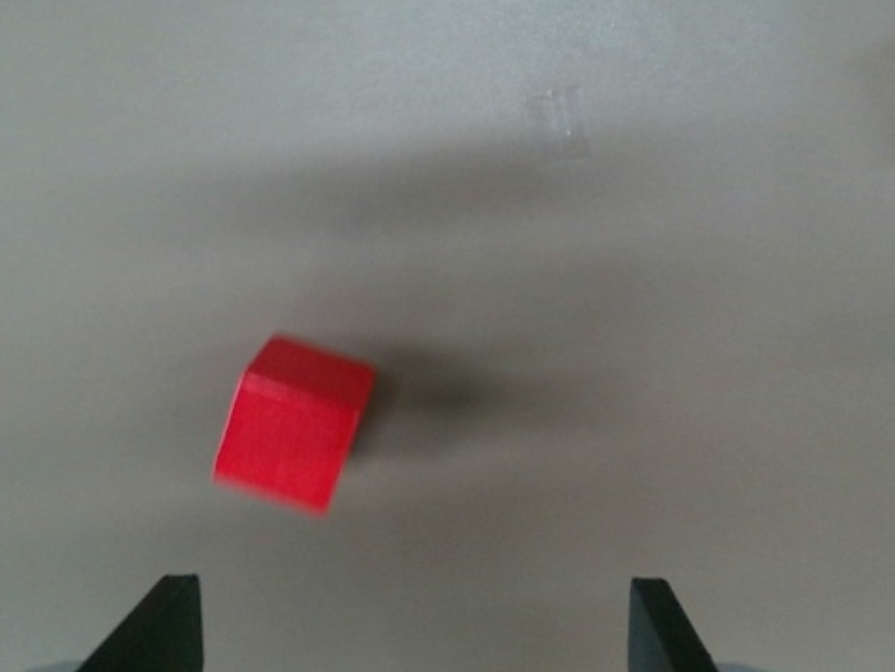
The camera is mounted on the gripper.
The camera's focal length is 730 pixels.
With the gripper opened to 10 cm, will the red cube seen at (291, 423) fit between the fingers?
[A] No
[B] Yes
[B] Yes
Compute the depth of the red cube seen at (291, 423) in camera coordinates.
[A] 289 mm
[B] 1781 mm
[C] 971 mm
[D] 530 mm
[A] 289 mm
